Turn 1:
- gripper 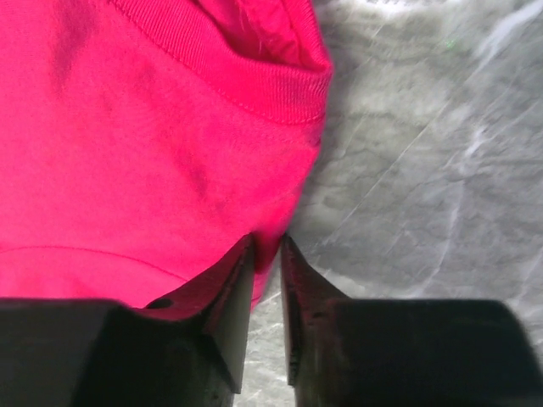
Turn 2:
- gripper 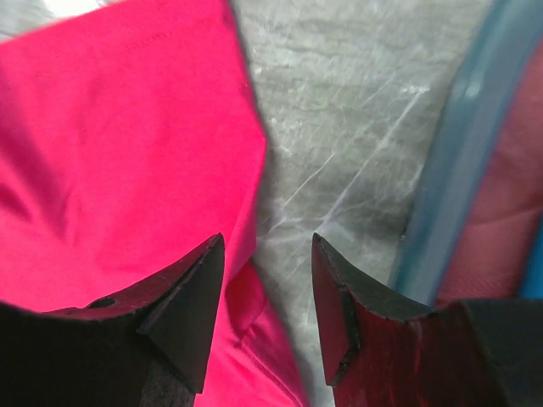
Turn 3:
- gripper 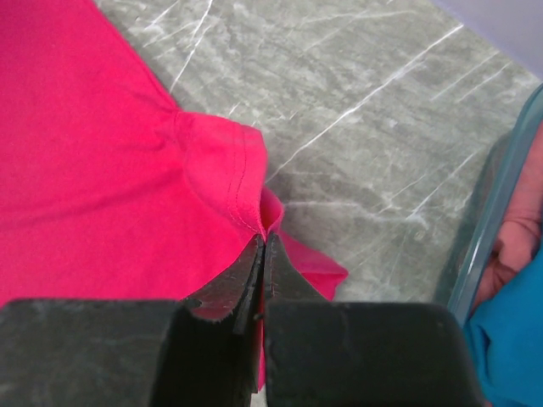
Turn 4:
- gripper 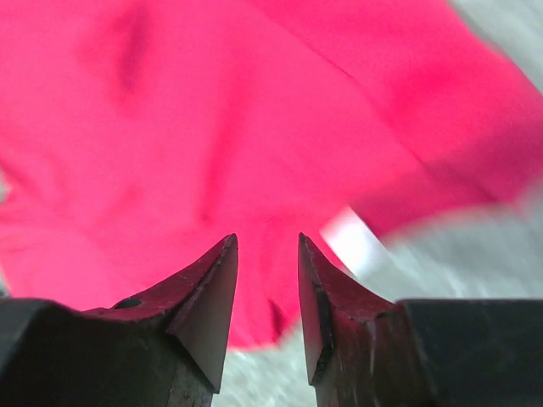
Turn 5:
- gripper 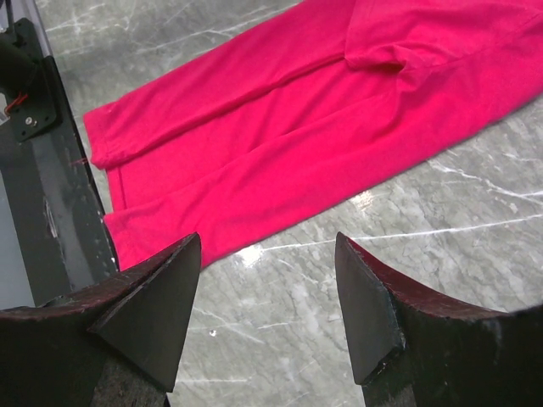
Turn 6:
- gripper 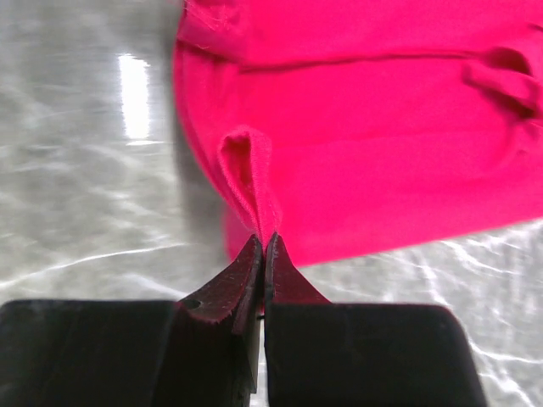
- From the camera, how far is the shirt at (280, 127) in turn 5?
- The camera is 0.365 m from the shirt at (280, 127) in turn 5.
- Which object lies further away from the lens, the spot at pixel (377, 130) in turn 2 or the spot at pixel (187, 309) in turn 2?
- I think the spot at pixel (377, 130) in turn 2.
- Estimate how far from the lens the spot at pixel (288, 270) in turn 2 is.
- The camera is 0.210 m from the spot at pixel (288, 270) in turn 2.
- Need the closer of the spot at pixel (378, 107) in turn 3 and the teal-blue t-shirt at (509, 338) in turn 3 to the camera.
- the teal-blue t-shirt at (509, 338) in turn 3
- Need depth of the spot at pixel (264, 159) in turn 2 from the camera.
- I'd say 0.187 m.
